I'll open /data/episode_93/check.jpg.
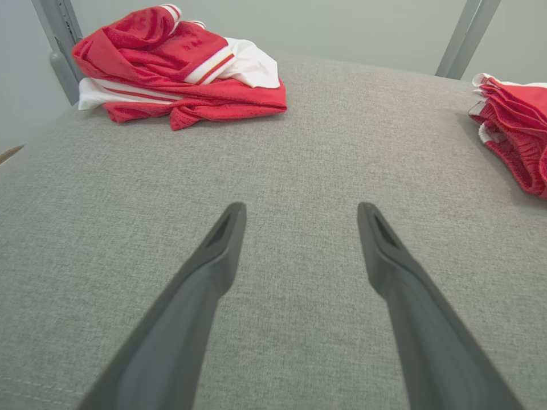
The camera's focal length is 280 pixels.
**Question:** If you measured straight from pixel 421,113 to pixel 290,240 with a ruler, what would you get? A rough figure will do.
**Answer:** 24 cm

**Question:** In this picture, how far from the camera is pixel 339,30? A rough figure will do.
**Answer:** 65 cm

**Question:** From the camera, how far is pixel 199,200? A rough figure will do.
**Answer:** 22 cm

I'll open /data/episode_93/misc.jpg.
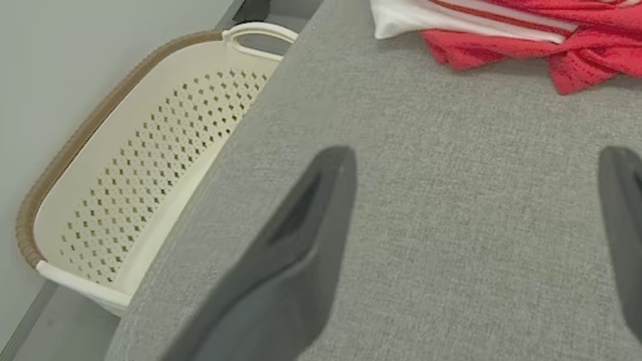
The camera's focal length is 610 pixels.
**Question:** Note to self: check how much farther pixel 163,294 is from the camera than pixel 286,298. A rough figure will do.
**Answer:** 22 cm

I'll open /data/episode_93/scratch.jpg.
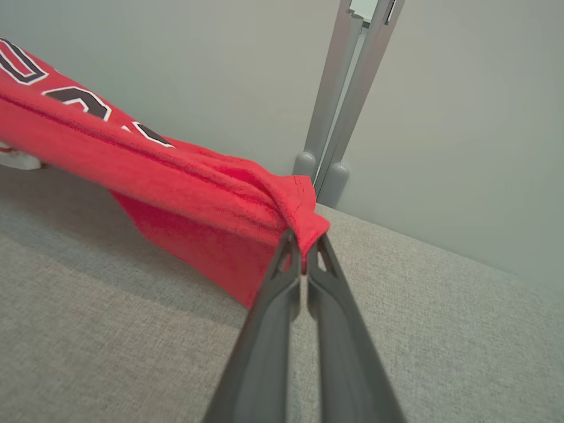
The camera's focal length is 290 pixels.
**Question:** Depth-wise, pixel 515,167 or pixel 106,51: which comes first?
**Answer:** pixel 515,167

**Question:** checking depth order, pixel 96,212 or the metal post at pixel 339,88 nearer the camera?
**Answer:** pixel 96,212

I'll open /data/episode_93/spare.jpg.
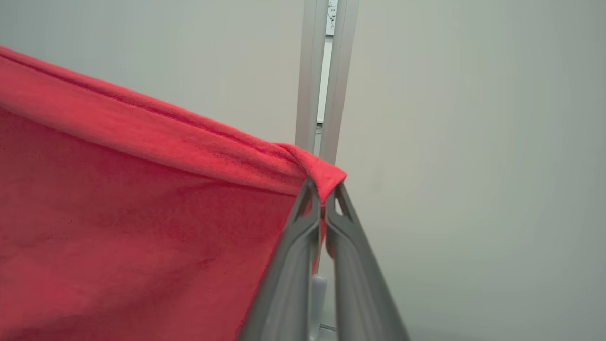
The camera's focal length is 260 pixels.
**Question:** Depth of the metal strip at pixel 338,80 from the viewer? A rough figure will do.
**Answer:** 45 cm

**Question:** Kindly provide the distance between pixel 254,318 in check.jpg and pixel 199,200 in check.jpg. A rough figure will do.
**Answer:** 10 cm

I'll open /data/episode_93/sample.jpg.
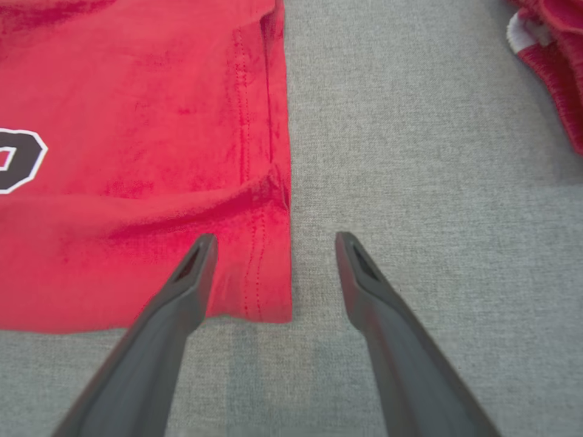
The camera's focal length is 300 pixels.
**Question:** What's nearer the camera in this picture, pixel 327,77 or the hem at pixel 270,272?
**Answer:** the hem at pixel 270,272

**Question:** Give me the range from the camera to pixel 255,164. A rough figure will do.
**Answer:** 16 cm

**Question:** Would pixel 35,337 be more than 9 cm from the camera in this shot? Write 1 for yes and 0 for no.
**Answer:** 1

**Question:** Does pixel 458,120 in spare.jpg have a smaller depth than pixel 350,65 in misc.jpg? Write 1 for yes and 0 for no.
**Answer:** 0

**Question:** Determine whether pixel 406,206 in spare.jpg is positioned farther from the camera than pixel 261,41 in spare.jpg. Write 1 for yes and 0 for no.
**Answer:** 1

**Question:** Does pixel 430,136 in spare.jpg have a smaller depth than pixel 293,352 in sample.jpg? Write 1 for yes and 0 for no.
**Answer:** 0

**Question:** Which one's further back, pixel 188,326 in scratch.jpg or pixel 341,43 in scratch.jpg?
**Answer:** pixel 341,43 in scratch.jpg

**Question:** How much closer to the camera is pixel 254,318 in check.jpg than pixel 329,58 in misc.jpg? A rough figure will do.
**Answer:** 18 cm

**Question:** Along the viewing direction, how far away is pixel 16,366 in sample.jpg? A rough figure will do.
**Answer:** 14 cm

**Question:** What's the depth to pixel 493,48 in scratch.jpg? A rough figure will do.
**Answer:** 35 cm

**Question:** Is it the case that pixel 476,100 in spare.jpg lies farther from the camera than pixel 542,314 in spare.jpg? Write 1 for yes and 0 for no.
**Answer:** 0

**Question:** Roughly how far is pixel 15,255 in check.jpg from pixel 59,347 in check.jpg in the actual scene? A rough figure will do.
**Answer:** 7 cm

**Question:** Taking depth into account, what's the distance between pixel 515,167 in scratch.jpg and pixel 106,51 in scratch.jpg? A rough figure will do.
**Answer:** 74 cm

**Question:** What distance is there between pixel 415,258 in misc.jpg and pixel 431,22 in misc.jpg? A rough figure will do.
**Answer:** 13 cm

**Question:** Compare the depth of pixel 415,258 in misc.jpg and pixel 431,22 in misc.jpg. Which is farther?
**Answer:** pixel 431,22 in misc.jpg

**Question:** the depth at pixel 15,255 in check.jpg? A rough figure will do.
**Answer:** 19 cm

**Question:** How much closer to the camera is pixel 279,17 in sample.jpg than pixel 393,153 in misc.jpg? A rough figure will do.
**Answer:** 10 cm

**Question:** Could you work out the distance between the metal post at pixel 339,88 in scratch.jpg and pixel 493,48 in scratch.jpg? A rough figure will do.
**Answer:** 20 cm

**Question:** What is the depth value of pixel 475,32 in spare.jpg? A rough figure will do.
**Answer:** 38 cm

